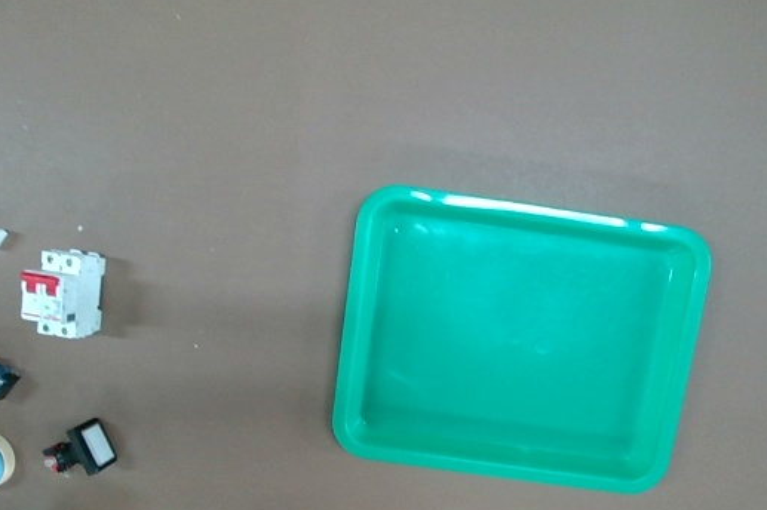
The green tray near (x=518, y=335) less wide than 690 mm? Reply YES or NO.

YES

